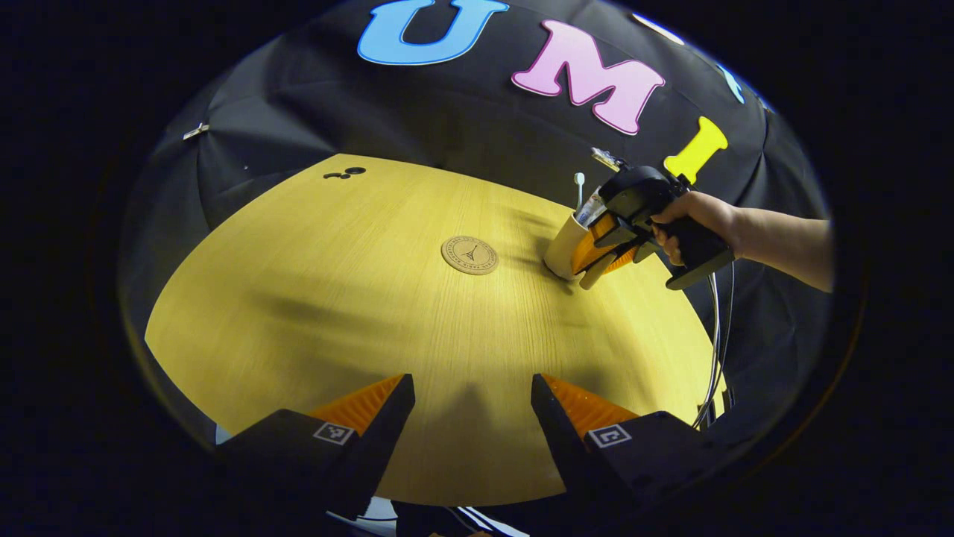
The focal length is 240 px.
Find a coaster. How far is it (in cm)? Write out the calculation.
Pixel: (469, 255)
Endpoints: (442, 246), (497, 264)
Size in the image = √((497 − 442)² + (264 − 246)²) = 58 px
Actual size ≈ 9.0 cm
Distance from the camera = focal length × actual size ÷ size in the image = 240 × 9.0 ÷ 58 = 37.2 cm
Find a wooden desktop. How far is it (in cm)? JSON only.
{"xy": [335, 298], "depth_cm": 23.3}
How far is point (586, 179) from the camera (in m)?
0.572
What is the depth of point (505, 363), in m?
0.237
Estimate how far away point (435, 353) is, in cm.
22.5
